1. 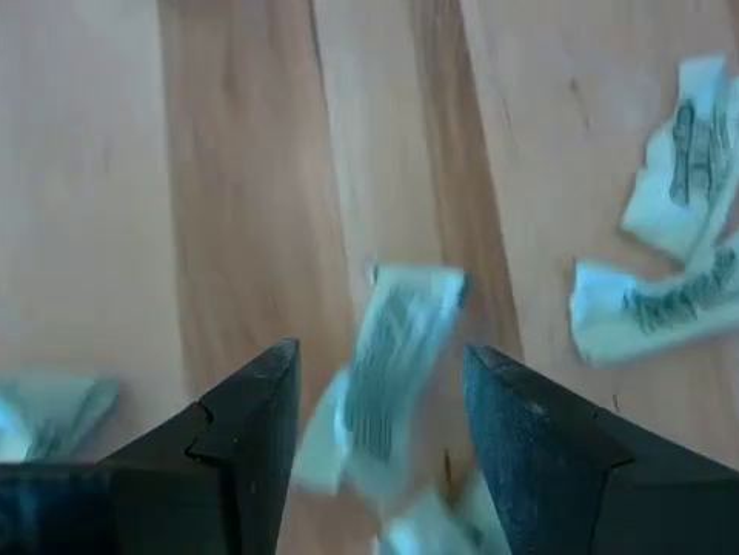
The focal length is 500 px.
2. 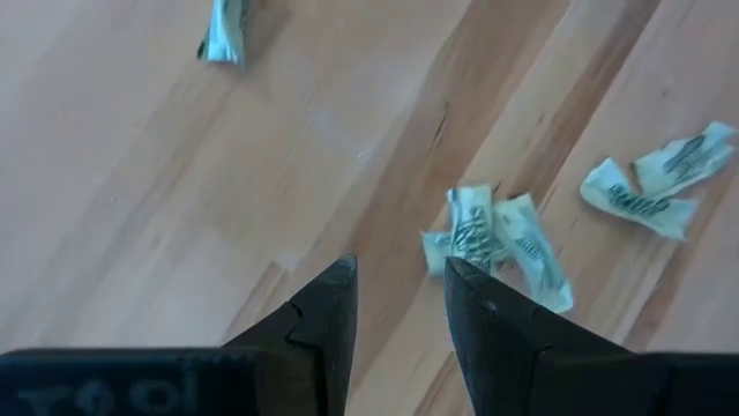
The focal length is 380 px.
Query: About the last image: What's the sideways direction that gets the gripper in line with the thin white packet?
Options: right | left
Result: right
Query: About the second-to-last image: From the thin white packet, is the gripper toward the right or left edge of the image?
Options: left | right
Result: left
